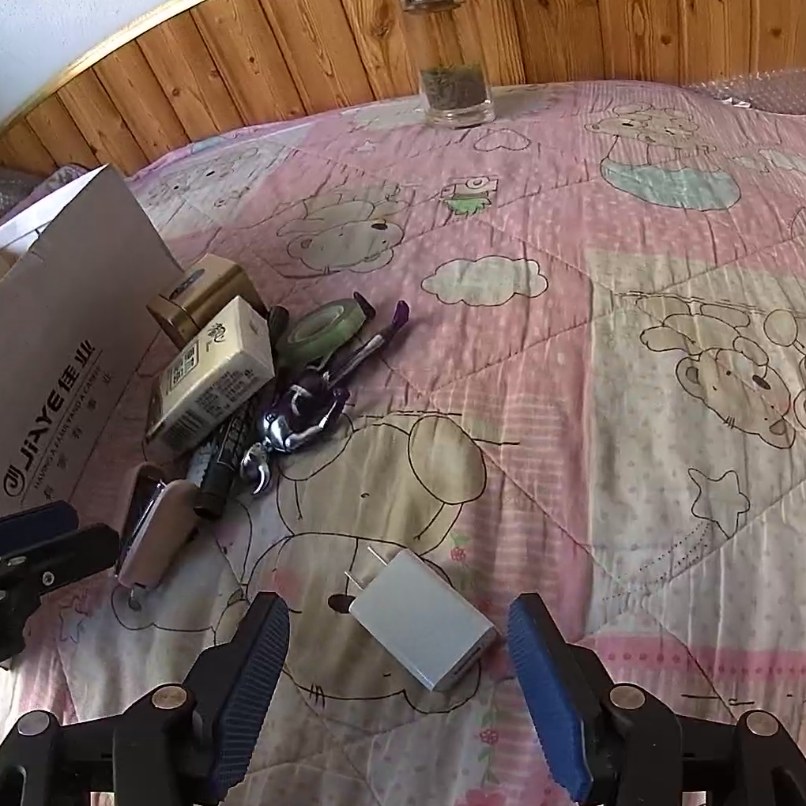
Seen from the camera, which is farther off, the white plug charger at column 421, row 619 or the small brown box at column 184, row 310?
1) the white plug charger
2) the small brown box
2
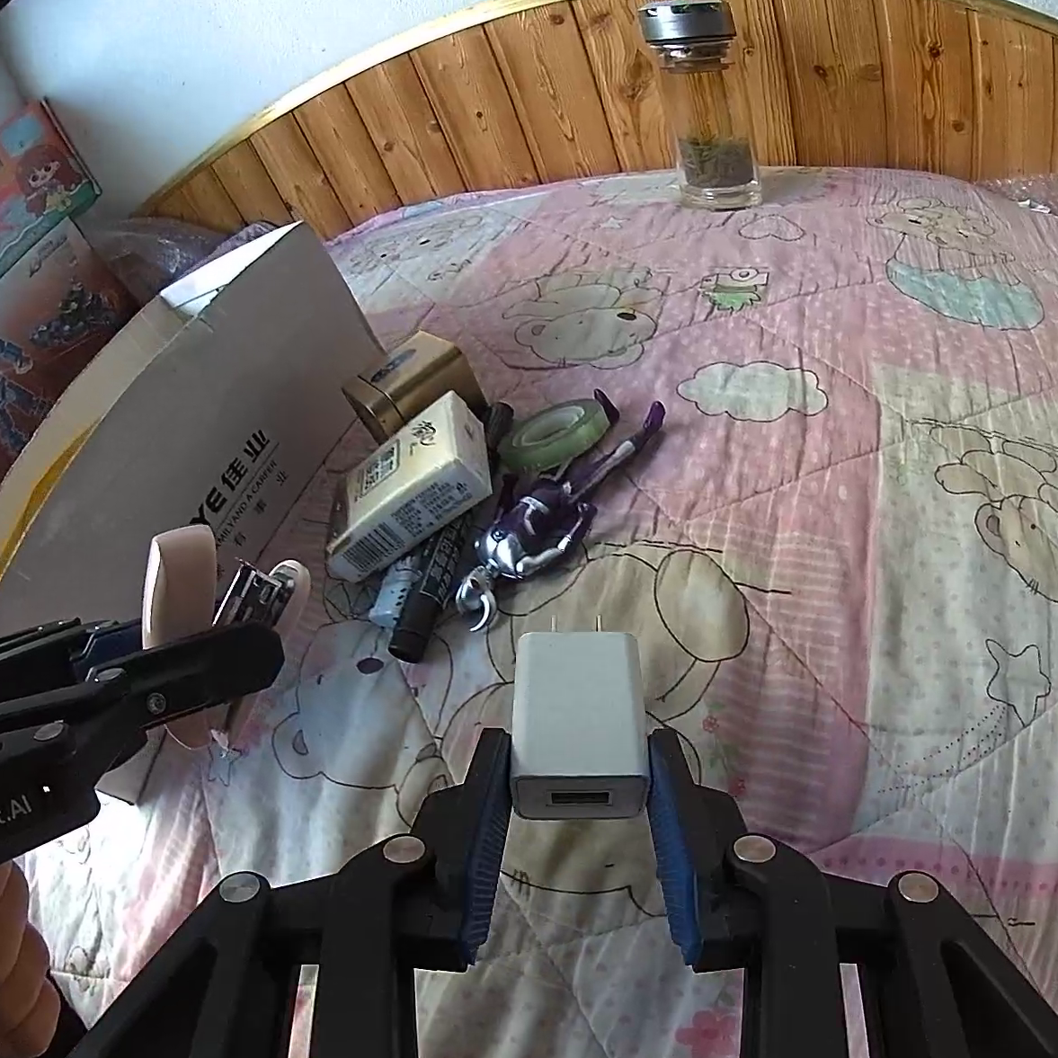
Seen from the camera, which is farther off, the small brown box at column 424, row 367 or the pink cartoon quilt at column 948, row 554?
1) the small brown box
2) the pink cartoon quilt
1
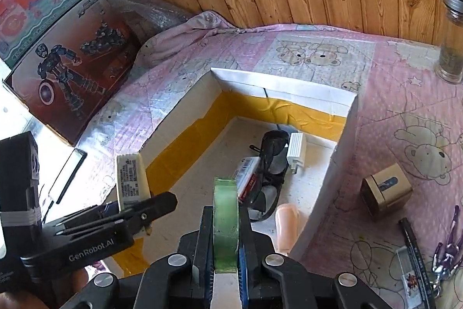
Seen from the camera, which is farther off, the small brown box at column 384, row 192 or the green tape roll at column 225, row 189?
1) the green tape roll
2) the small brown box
2
